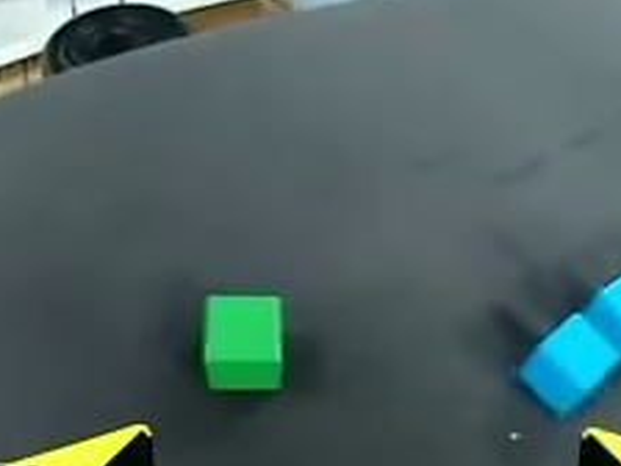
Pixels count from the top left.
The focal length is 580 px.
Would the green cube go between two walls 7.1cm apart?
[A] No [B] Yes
B
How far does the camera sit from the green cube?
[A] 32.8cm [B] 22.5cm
B
